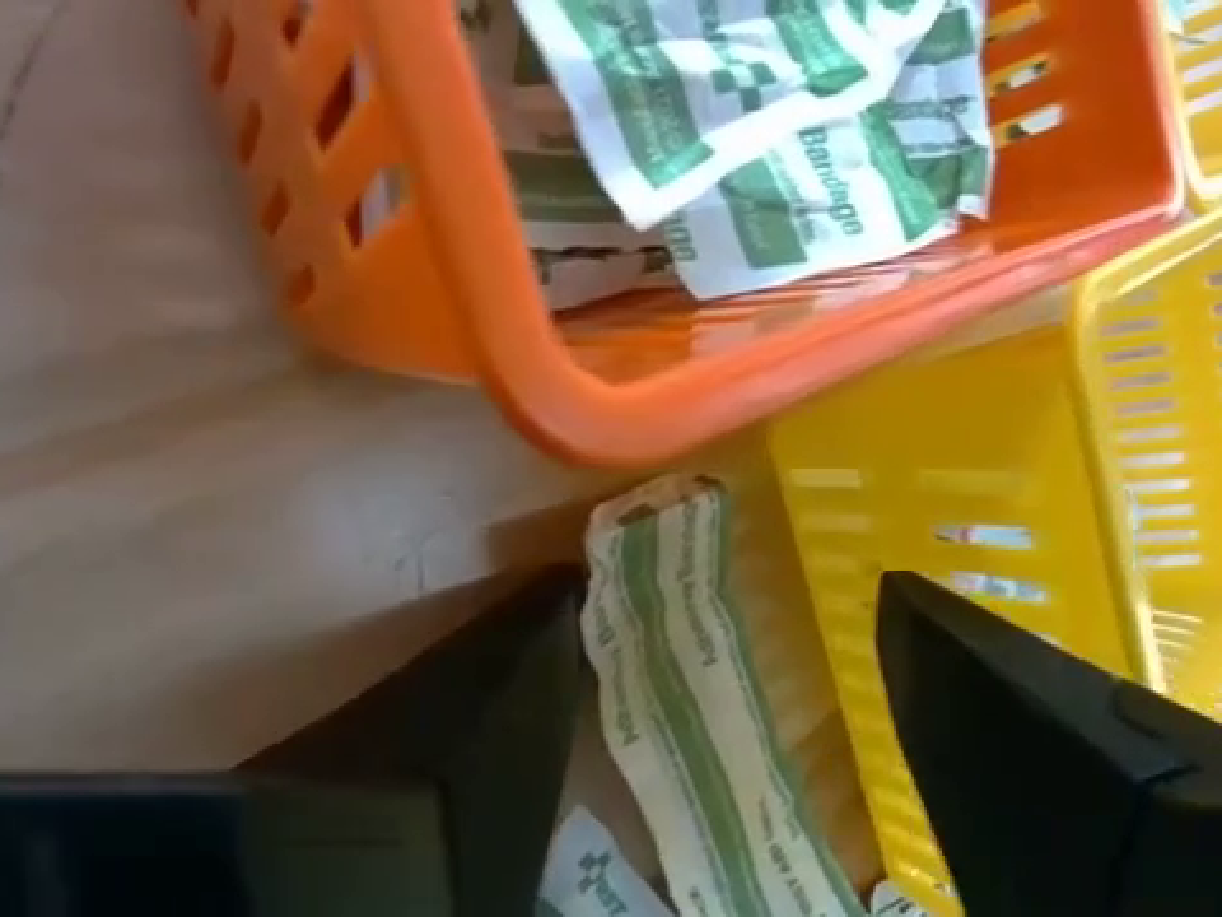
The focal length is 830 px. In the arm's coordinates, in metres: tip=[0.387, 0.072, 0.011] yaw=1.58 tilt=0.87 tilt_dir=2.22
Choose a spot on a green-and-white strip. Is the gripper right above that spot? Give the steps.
Green-and-white strip: at (683, 689)
Spot straight below the gripper: (680, 607)
Error right in the picture ~ 0.002 m
Error up in the picture ~ -0.011 m
Picture right, in the arm's axes = (cos(yaw), sin(yaw)) = (cos(1.58), sin(1.58)) = (-0.009, 1.000)
Picture up, in the arm's axes = (-sin(yaw), cos(yaw)) = (-1.000, -0.009)
Move = error right * picture right + error up * picture up = 0.002 * (-0.009, 1.000) + (-0.011) * (-1.000, -0.009) = (0.011, 0.002) m
Target = tip + move = (0.387, 0.072) + (0.011, 0.002) = (0.398, 0.074) m
Length of the move = sqrt(0.011**2 + 0.002**2) = 0.011 m
Lined up (within 0.02 m)? 0.011 < 0.02, so yes
